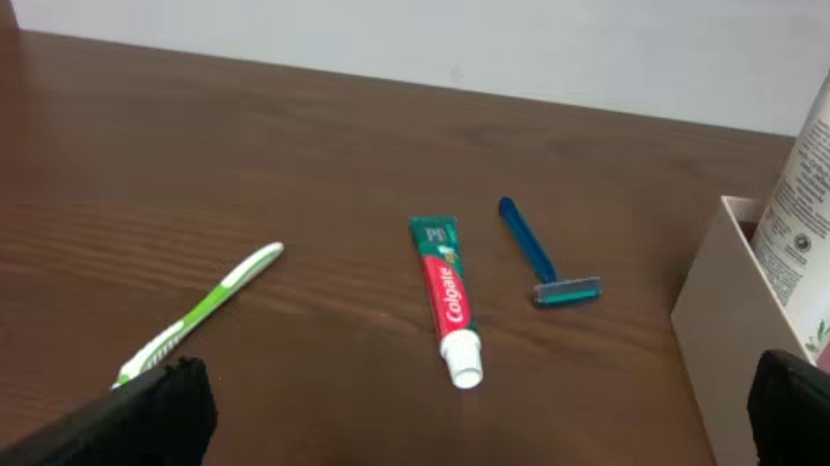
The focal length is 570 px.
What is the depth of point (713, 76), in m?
0.585
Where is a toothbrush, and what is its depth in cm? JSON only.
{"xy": [260, 260], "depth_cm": 34.9}
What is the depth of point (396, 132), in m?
0.526
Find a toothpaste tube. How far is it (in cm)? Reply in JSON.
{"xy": [435, 230], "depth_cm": 38.8}
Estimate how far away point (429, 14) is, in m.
0.582
